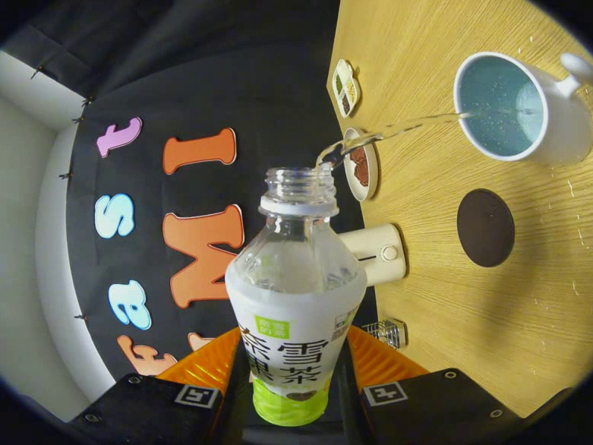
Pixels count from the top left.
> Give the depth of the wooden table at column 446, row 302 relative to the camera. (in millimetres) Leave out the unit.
322
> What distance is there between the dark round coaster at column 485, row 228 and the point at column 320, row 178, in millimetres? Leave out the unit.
256
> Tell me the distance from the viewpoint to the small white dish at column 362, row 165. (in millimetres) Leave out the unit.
586
